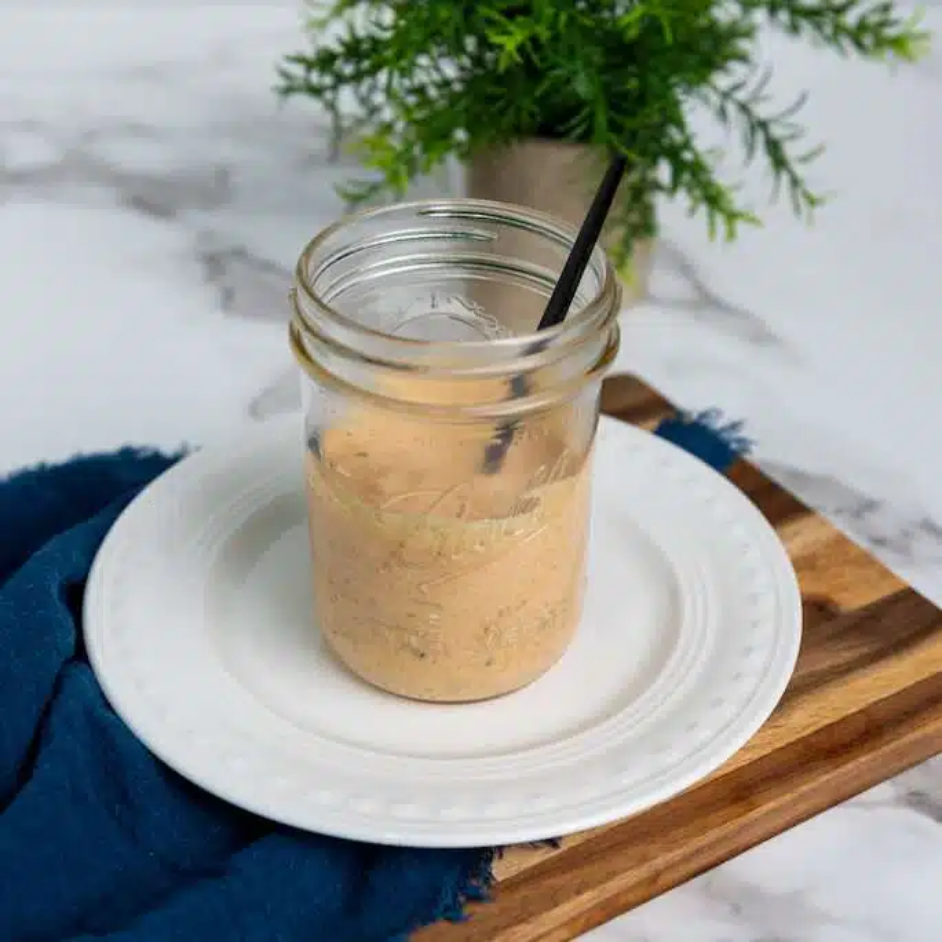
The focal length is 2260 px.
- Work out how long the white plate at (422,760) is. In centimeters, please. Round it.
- My estimate is 19 cm.
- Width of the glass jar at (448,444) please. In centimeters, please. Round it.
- Best guess: 8 cm.
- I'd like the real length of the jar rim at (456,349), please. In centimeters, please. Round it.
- I make the jar rim at (456,349) about 8 cm.
